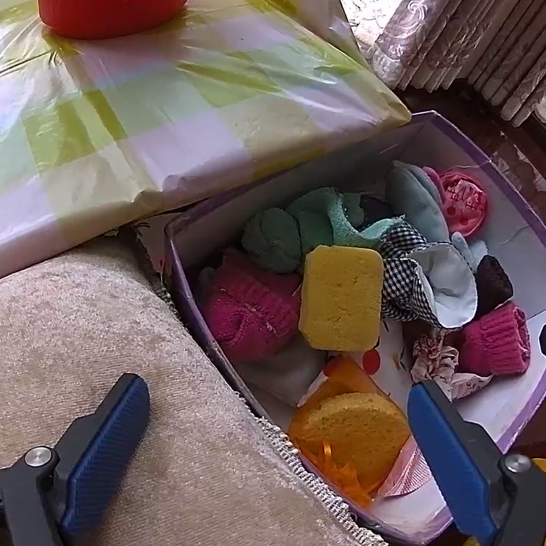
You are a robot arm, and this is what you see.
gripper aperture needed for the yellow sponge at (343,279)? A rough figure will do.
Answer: About 5 cm, judging by the image.
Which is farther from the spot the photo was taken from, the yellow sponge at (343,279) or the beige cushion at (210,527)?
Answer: The yellow sponge is deeper.
